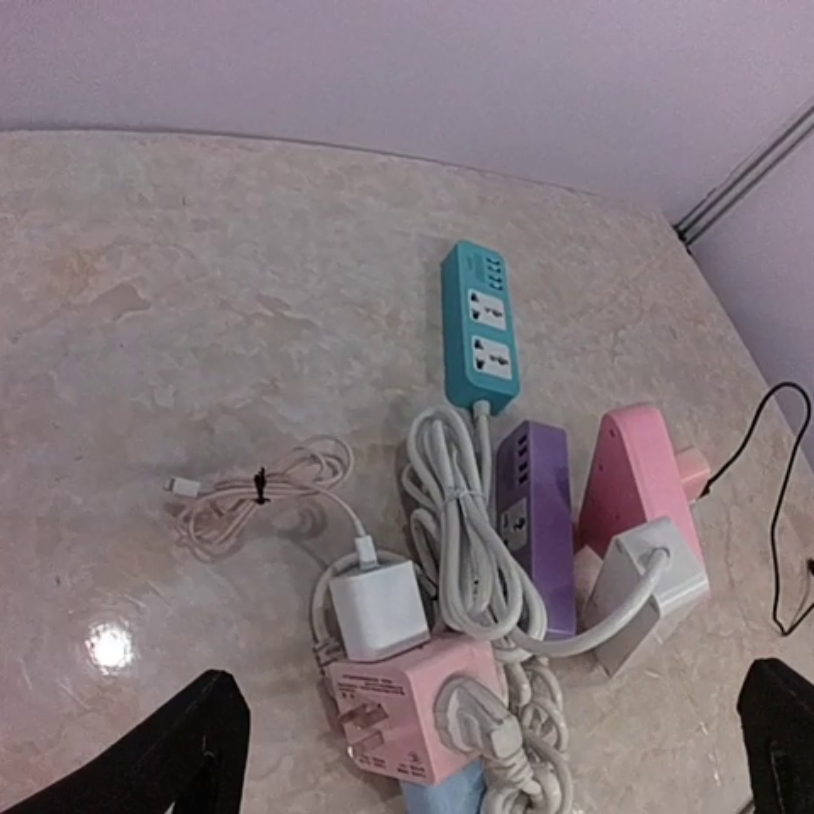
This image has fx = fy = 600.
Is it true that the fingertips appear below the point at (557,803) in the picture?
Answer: no
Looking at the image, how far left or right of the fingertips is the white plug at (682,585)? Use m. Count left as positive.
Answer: -0.096
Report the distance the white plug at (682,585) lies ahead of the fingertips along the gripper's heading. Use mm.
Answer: 144
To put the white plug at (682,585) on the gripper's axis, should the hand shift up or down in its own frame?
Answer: down
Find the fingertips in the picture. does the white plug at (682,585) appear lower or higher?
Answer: higher
